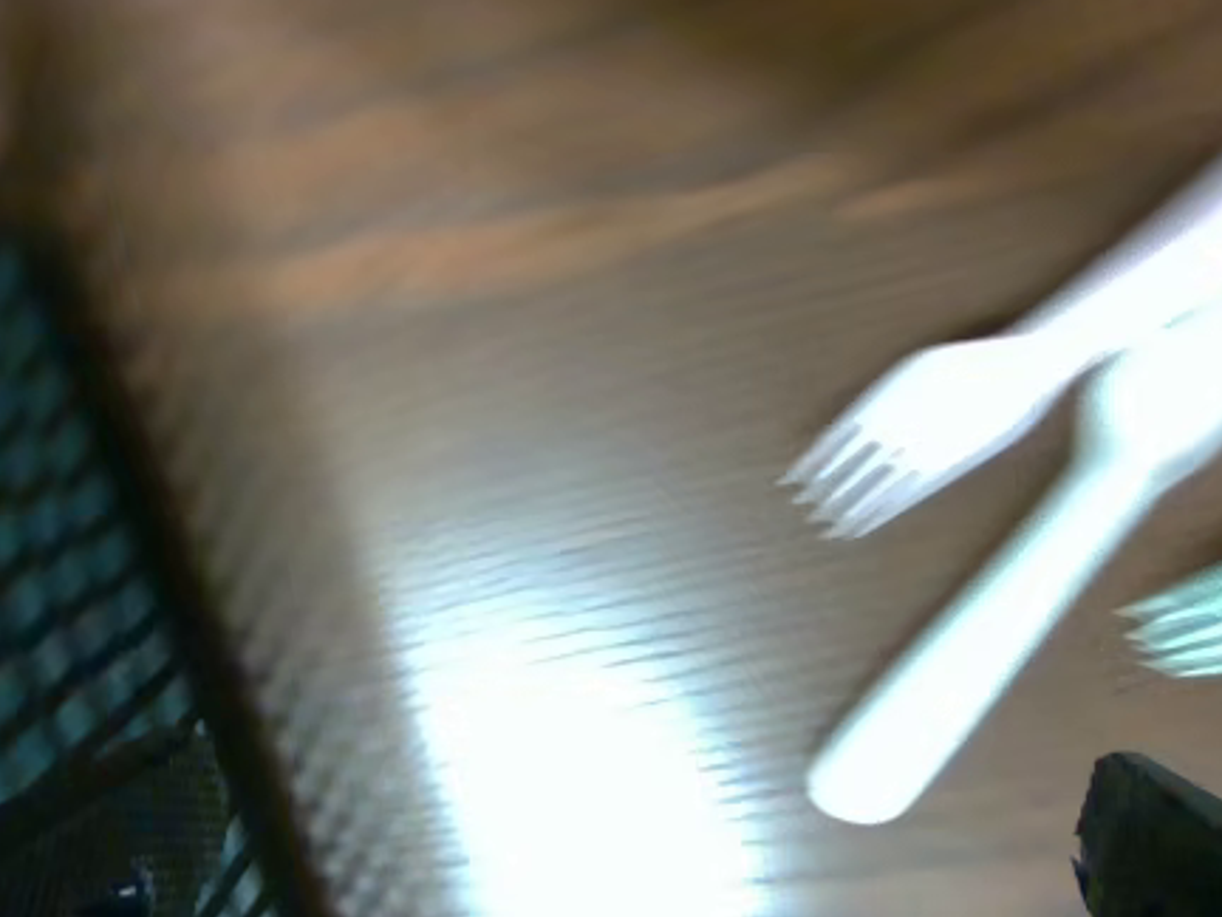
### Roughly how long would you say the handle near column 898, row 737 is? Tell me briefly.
around 0.110 metres

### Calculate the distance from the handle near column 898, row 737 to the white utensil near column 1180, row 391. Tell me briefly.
About 0.106 metres apart.

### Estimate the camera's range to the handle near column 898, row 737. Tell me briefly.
Around 0.230 metres.

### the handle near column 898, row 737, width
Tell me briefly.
Approximately 0.024 metres.

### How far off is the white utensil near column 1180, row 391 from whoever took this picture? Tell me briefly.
0.210 metres or so.

